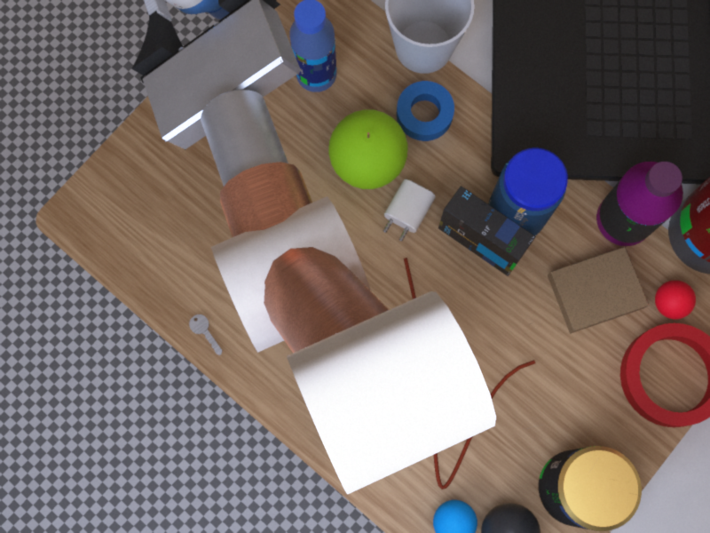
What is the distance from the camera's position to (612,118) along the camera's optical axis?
3.423 feet

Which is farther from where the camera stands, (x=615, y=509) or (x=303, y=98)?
(x=303, y=98)

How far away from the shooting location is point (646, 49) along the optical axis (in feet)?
3.478

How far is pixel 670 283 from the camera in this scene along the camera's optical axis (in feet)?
3.229

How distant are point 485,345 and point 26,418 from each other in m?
0.954

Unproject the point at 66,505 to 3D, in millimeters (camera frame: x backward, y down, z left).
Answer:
(-1611, 393, 476)

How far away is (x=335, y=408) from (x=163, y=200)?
24.37 inches

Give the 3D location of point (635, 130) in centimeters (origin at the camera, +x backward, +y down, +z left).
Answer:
(-104.0, -14.5, -29.9)

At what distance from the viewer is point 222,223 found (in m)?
1.035

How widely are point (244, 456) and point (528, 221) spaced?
2.771 ft

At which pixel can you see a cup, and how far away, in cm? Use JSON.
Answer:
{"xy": [428, 29], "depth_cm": 107.7}

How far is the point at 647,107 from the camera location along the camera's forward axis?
104.6 cm

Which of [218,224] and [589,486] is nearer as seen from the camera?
[589,486]

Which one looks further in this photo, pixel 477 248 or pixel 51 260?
pixel 51 260

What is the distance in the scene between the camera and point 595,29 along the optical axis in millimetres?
1066

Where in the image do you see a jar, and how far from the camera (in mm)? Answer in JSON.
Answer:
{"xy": [531, 188], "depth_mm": 910}

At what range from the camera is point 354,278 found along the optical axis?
0.582 meters

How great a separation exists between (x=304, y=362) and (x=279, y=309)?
0.104m

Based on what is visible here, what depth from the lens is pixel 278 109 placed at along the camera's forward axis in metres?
1.062
